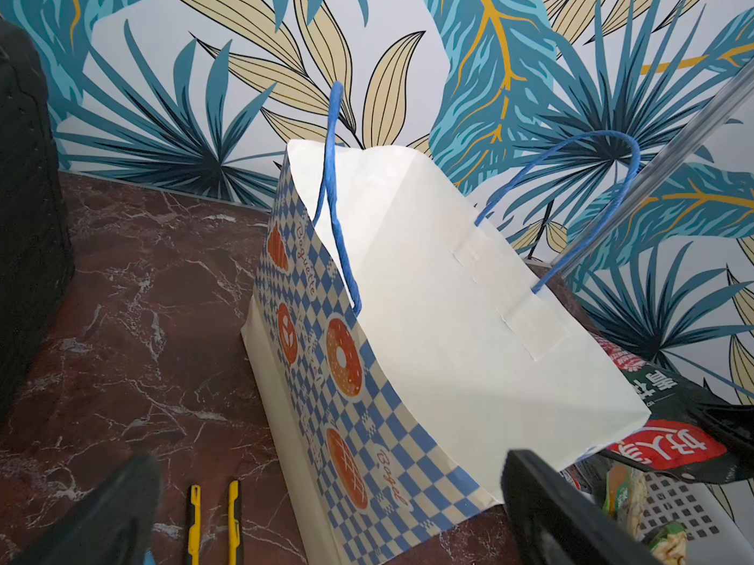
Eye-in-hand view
Find the left/right offset of the bag seen at column 401, row 440 relative to the tips of the gripper.
a) 4 cm left b) 4 cm right
b)
In gripper-forward terms, how far away is the bag seen at column 401, row 440 from the tips?
a) 4 cm b) 7 cm
b)
